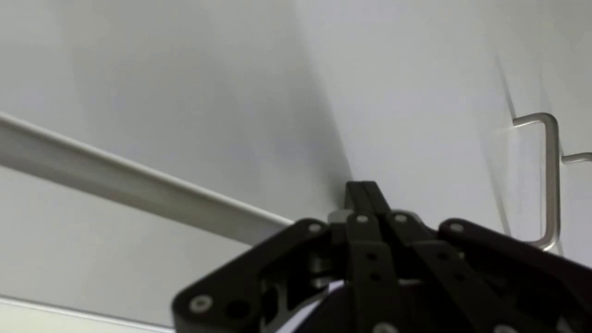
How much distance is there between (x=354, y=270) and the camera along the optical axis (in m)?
0.092

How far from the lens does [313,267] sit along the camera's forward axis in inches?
4.78

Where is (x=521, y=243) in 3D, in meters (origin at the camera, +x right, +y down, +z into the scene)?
(0.073, 0.025, 0.111)

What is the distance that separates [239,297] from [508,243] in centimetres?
8.7

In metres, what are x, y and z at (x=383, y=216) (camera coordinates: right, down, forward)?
(0.033, 0.019, 0.133)

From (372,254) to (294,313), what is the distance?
0.036 m

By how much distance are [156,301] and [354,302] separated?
4.25 inches

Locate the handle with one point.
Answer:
(551, 181)

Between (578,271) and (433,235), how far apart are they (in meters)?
0.040

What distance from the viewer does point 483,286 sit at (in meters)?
0.084

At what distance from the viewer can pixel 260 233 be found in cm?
18.3

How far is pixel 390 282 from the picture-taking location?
8.6 centimetres

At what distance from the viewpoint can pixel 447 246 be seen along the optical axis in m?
0.102

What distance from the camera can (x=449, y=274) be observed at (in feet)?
0.295

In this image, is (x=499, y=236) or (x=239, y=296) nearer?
(x=239, y=296)

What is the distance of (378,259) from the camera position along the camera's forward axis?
9.6 cm
